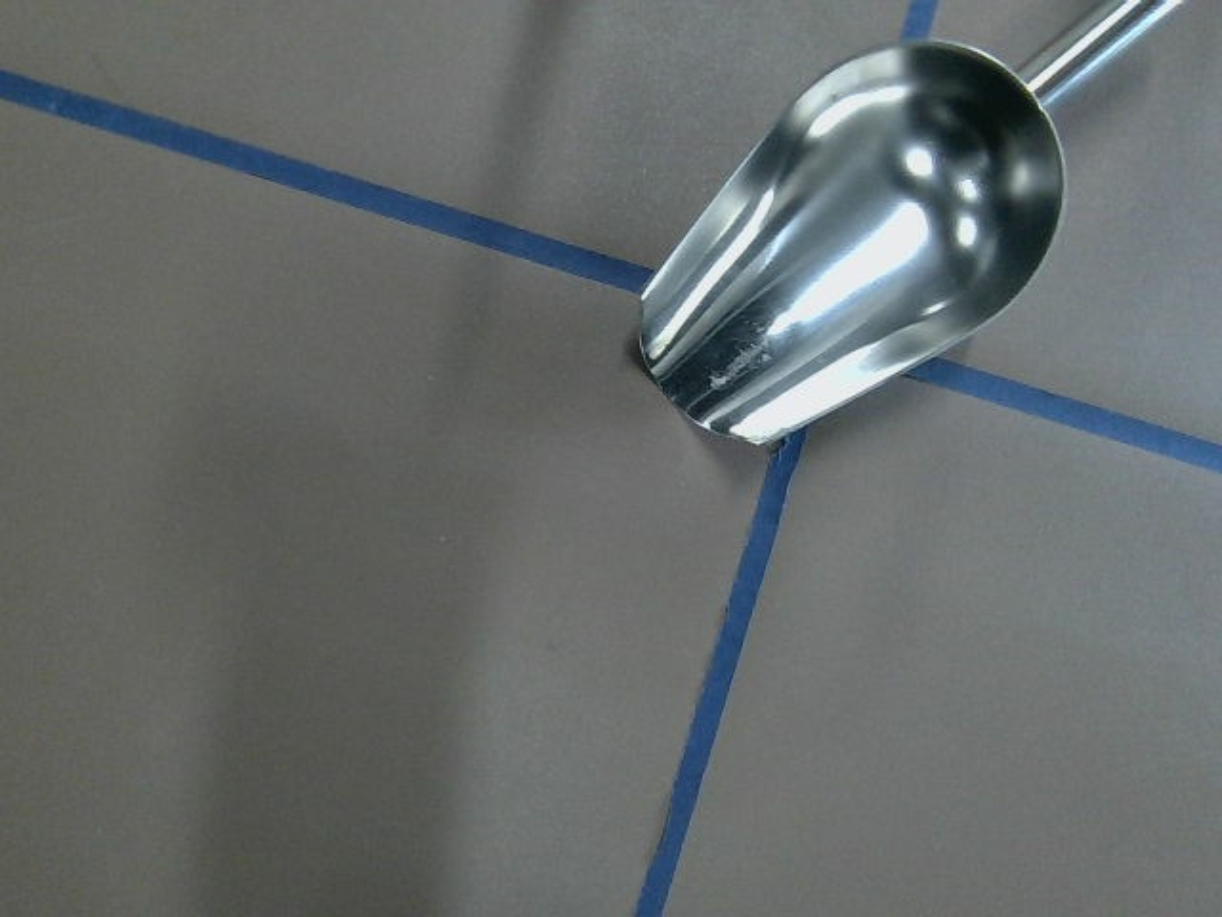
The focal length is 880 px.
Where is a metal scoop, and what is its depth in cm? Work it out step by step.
Pixel: (892, 211)
Edges: (801, 98), (1024, 283)
Size in pixels = √((1024 − 801)² + (283 − 98)²) = 290 px
Physical size ≈ 9.7 cm
Depth = focal length × physical size ÷ size in pixels = 880 × 9.7 ÷ 290 = 29.4 cm
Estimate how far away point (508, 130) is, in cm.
32.2
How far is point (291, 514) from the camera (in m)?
0.323
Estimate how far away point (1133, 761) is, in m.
0.342
